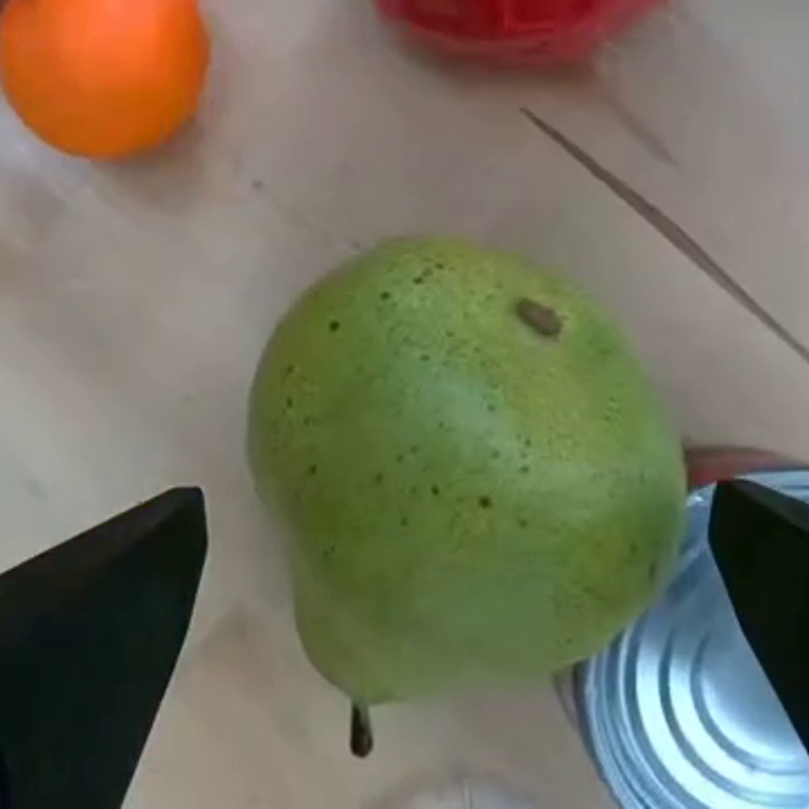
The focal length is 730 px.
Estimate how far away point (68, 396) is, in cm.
17.2
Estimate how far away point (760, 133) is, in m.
0.170
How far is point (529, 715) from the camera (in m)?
0.172
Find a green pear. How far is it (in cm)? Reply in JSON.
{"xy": [457, 475], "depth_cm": 10.2}
